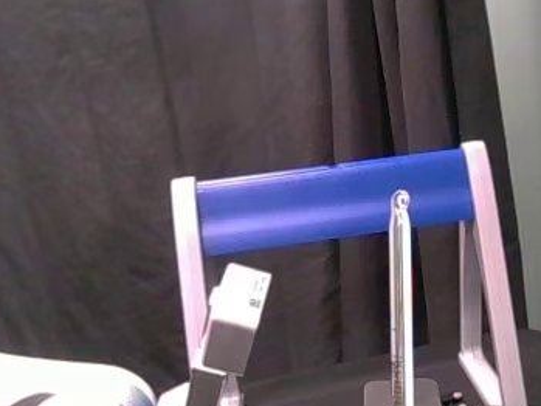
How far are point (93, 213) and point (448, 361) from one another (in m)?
0.882

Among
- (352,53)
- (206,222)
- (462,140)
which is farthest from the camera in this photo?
(352,53)

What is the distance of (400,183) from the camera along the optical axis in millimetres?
572

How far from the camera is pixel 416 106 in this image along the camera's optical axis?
907mm

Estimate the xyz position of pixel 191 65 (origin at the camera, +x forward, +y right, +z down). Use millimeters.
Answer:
(1254, -155, -276)

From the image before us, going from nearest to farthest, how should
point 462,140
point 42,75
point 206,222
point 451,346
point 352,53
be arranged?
point 206,222, point 451,346, point 462,140, point 352,53, point 42,75

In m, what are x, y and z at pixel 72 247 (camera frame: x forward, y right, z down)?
(1.392, -0.419, 0.093)

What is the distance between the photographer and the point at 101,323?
1.402 metres

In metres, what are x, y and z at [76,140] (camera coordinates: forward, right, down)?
(1.349, -0.400, -0.133)

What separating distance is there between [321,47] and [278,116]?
0.167m

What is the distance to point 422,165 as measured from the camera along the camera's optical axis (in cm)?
57.2

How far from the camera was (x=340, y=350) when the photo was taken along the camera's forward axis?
121.3 centimetres

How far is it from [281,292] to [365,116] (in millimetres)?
391

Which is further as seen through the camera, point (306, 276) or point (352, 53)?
point (306, 276)

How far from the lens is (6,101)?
1.379 metres

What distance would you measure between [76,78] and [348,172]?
0.915 meters

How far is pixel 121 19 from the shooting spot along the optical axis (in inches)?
50.28

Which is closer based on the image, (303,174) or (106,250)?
(303,174)

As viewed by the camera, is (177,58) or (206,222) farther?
(177,58)

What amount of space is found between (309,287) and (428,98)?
476 millimetres

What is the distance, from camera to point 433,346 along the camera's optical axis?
780mm

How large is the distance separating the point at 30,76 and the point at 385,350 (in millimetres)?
923

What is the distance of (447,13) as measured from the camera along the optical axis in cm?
88.6
